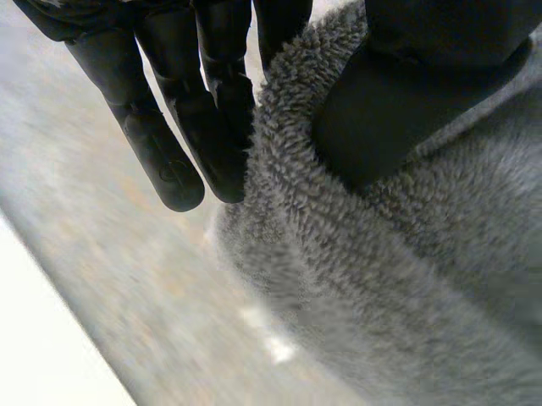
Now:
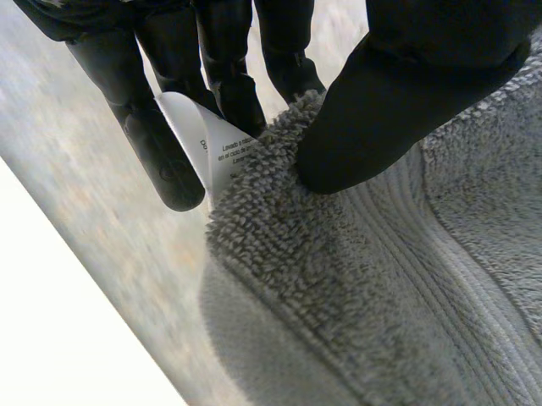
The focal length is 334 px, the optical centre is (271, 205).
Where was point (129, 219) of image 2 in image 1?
[112, 248]
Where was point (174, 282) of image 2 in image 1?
[162, 316]
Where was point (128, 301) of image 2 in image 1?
[114, 340]
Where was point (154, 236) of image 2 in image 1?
[139, 265]
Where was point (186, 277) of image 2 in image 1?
[175, 309]
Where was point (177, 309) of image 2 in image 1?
[166, 346]
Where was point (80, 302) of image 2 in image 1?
[55, 342]
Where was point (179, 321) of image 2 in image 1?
[168, 361]
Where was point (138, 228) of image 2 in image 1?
[122, 258]
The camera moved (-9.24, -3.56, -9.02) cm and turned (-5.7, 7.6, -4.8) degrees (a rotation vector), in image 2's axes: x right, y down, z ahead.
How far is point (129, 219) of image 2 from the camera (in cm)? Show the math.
Same point in image 1: (112, 248)
Lens distortion: small
Without the rotation = (112, 248) rotated by (5.7, -7.6, 4.8) degrees = (53, 200)
Disparity in x = 53 − 129 = -76 px
Pixels from centre = 53 − 271 = -218 px
Depth = (focal length × move right − pixels from centre × move ahead) / disparity = (334 × (-9.24) − (-218) × (-9.02)) / (-76) = (-3086.16 − 1966.36) / (-76) = -5052.52 / (-76) = 66.5 cm
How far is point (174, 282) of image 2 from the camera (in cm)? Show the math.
Same point in image 1: (162, 316)
Lens distortion: small
Without the rotation = (162, 316) rotated by (5.7, -7.6, 4.8) degrees = (106, 274)
Disparity in x = 106 − 174 = -68 px
Pixels from centre = 106 − 271 = -165 px
Depth = (focal length × move right − pixels from centre × move ahead) / disparity = (334 × (-9.24) − (-165) × (-9.02)) / (-68) = (-3086.16 − 1488.3) / (-68) = -4574.46 / (-68) = 67.3 cm
